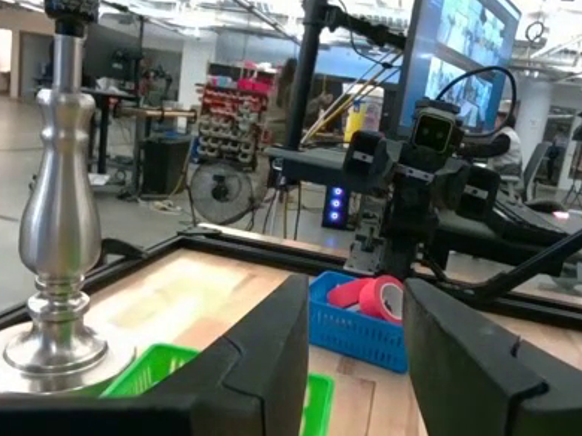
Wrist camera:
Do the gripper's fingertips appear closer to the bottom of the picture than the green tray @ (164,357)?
no
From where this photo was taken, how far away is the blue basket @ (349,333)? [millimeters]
507 millimetres
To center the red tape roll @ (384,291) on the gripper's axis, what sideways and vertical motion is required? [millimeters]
66 millimetres right, 204 millimetres down
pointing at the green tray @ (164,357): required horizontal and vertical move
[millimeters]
126 millimetres left, 177 millimetres down
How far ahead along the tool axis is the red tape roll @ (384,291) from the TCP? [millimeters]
368 millimetres
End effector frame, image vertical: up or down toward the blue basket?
down
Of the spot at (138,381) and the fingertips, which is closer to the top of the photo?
the fingertips
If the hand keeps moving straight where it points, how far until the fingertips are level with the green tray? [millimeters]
216 millimetres
